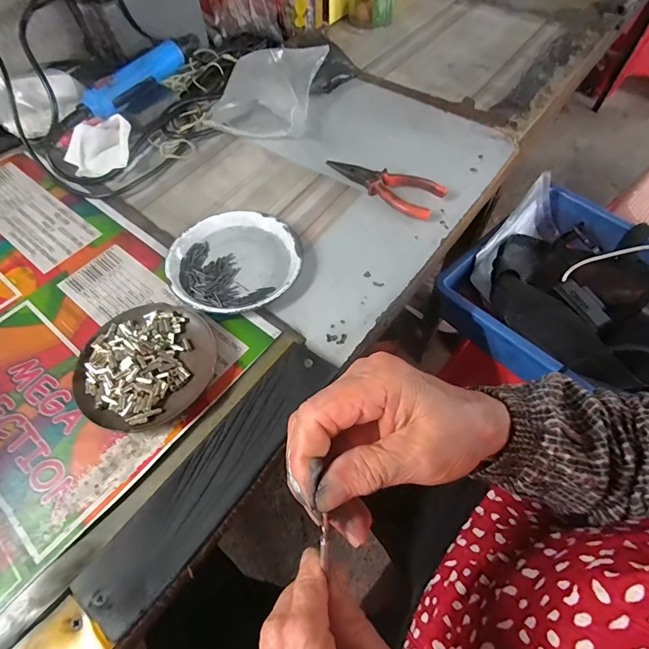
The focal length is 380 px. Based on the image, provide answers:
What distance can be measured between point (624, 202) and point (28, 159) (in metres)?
0.98

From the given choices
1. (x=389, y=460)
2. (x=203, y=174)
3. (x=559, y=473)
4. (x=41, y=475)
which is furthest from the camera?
(x=203, y=174)

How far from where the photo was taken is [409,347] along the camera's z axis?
3.427 feet

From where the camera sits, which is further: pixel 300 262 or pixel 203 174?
pixel 203 174

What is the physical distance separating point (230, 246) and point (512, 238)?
0.42 m

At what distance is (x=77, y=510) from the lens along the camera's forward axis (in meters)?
0.27

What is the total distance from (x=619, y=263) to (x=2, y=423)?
75.6 cm

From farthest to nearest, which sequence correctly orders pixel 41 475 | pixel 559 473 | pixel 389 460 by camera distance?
pixel 41 475, pixel 559 473, pixel 389 460

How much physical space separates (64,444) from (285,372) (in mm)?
184

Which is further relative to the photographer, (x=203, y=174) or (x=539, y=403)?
(x=203, y=174)

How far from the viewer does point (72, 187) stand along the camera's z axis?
0.46 metres

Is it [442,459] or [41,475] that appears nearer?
[442,459]

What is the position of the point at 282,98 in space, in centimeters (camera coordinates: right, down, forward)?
(-5.8, -30.9, 51.3)

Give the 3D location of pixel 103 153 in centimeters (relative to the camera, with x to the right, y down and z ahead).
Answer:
(-28.2, -21.8, 47.9)

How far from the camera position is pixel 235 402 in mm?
313

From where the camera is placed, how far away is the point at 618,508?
0.27 metres

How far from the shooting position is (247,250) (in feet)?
1.31

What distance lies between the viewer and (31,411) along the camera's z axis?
1.031 ft

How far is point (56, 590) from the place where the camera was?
24.6 cm

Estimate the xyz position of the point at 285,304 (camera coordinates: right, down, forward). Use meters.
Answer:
(-0.039, -0.020, 0.371)

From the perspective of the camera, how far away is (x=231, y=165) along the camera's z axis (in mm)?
484

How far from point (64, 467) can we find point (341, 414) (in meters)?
0.25

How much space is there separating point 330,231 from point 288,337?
0.14m
